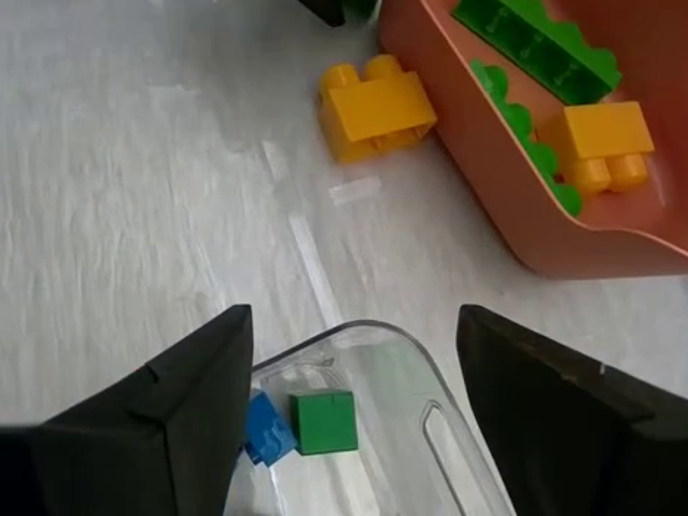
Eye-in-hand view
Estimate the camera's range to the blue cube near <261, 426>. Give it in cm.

That's 24.5 cm.

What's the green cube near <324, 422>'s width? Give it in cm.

It's about 3.4 cm across.

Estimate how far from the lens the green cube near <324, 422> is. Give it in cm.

It's about 25.4 cm away.

